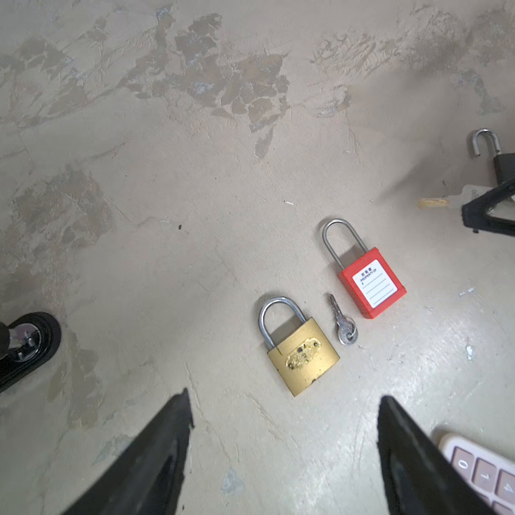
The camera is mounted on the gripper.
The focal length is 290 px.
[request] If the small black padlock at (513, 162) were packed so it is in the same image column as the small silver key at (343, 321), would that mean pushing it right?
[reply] No
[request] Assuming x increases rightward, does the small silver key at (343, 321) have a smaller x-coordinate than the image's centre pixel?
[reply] No
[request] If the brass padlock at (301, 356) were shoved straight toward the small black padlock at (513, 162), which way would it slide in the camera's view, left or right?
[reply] Right
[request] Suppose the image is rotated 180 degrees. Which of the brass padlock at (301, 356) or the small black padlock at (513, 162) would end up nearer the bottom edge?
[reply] The small black padlock
